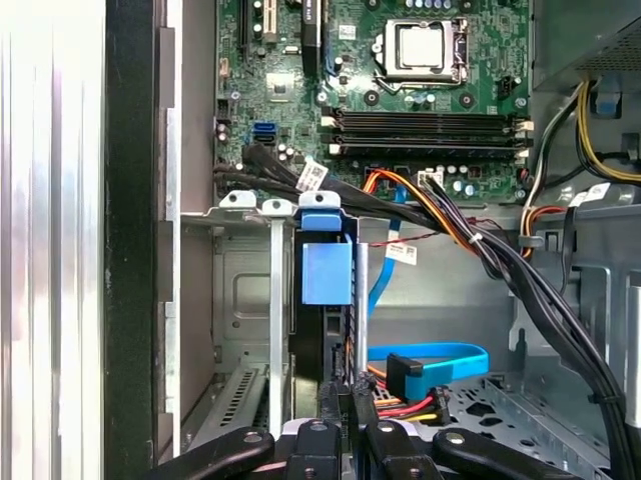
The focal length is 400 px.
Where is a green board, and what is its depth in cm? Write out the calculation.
Position in the image: (497, 22)
Edges: (216, 93), (527, 93)
Size in pixels = 527 - 216 = 311 px
Actual size ≈ 24.2 cm
Distance from the camera = focal length * actual size / size in pixels = 400 * 24.2 / 311 = 31.1 cm
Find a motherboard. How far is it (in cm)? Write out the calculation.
Position in the image: (411, 87)
Edges: (216, 102), (528, 102)
Size in pixels = 528 - 216 = 312 px
Actual size ≈ 24.1 cm
Distance from the camera = focal length * actual size / size in pixels = 400 * 24.1 / 312 = 30.9 cm
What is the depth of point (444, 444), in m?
0.10
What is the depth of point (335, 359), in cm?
17.4
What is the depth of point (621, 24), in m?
0.23
